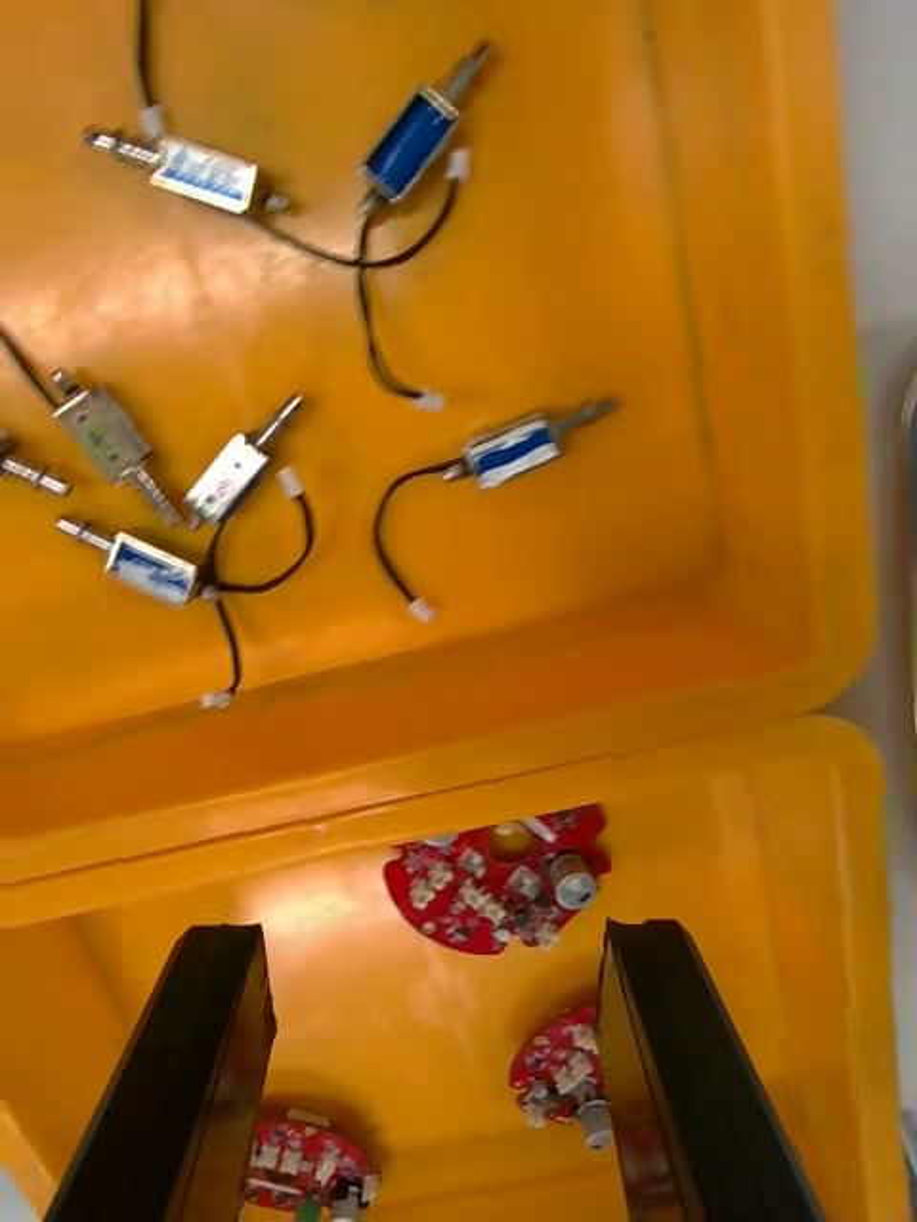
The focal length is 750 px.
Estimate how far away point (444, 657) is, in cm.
28.0
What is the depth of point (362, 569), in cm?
27.3
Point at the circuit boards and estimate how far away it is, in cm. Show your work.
Pixel: (497, 879)
Opposite edges: (400, 910), (609, 867)
Span in pixels = √((609 − 400)² + (910 − 867)²) = 213 px
Real span ≈ 8.8 cm
Distance = focal length × real span / span in pixels = 750 × 8.8 / 213 = 31.0 cm
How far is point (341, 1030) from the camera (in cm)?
35.0
